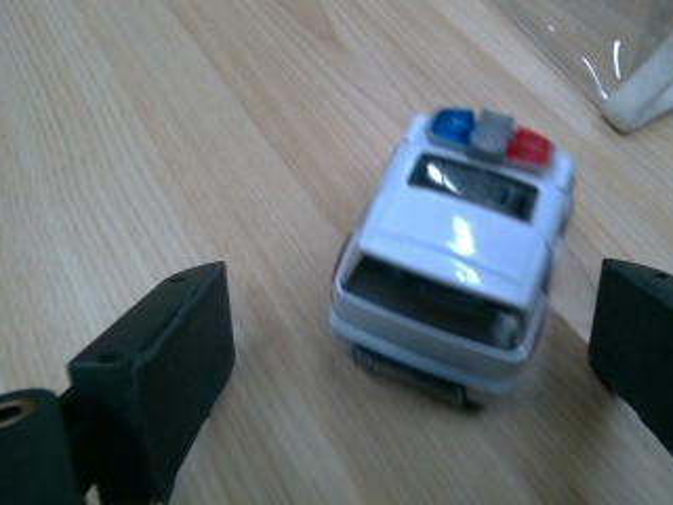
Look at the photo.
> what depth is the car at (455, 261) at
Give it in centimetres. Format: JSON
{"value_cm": 7.1}
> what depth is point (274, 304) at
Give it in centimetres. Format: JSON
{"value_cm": 11.0}
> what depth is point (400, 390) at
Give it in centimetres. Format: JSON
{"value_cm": 9.8}
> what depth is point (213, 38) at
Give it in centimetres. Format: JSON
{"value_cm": 15.8}
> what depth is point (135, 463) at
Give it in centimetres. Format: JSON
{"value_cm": 6.3}
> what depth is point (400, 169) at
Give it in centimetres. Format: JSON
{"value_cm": 8.0}
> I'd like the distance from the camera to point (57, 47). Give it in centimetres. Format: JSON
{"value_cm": 16.1}
